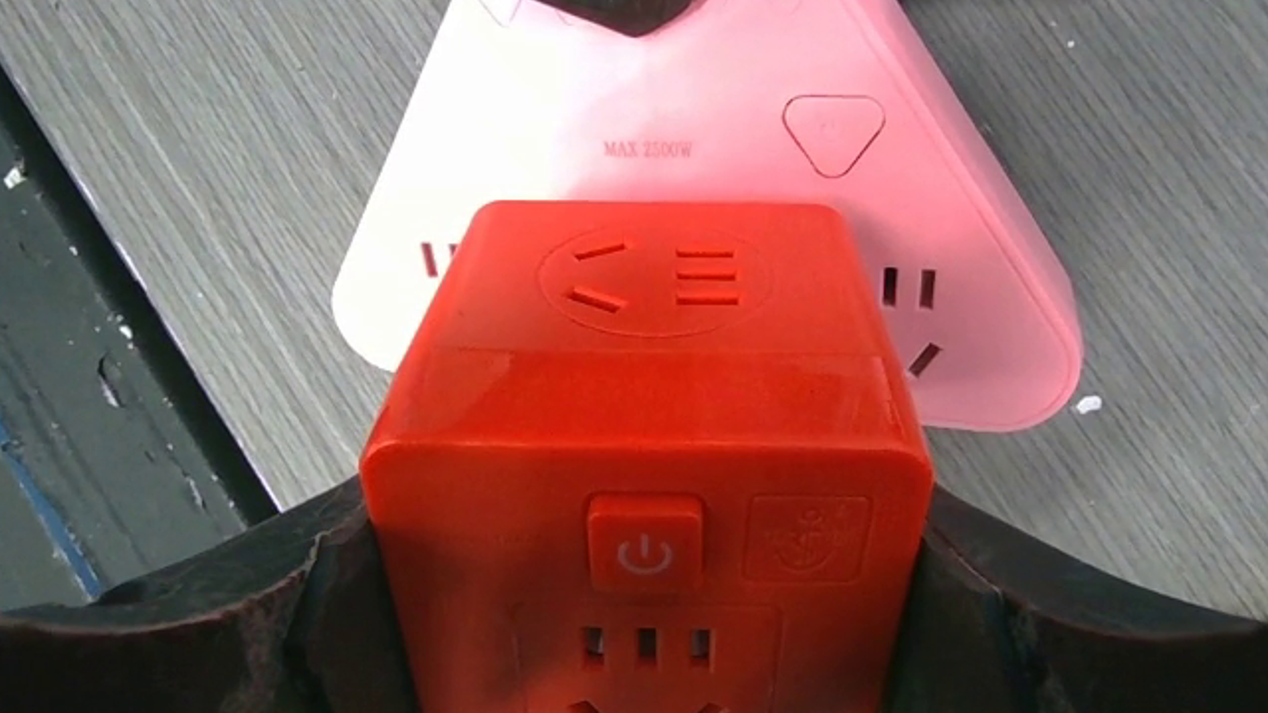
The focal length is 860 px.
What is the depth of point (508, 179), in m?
0.156
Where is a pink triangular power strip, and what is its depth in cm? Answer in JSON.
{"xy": [781, 100], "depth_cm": 13.8}
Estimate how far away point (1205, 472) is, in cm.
17.3
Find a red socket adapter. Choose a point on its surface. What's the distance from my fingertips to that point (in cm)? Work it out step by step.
Where the fingertips would meet: pixel (654, 442), depth ≈ 14.9 cm
Red socket adapter: pixel (646, 462), depth ≈ 8.7 cm
Forward = object depth − fingertip depth = 8.7 − 14.9 = -6.2 cm
Right of the fingertips ≈ 0.0 cm
Down from the fingertips ≈ -0.5 cm
Straight-line distance = √(forward² + right² + down²) = √((-6.2)² + 0.0² + (-0.5)²) = 6.2 cm
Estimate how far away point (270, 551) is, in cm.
8.7
